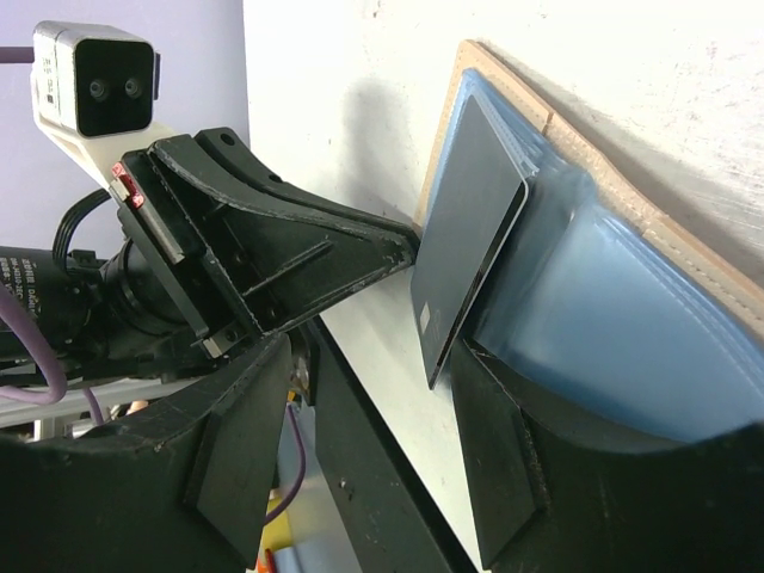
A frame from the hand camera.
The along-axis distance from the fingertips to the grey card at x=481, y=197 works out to 3.3 centimeters.
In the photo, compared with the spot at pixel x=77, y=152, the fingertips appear lower.
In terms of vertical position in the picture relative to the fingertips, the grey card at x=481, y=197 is further up.
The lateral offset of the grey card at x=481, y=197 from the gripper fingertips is 3.5 centimeters right.
